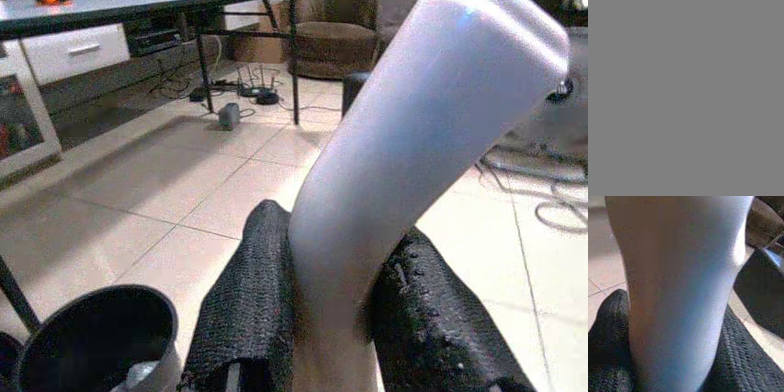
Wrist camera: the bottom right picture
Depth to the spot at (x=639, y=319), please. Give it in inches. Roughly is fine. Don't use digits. Two inches.
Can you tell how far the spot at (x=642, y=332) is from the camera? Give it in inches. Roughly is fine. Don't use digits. Two inches.
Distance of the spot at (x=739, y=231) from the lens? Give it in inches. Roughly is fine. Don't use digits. Two inches.
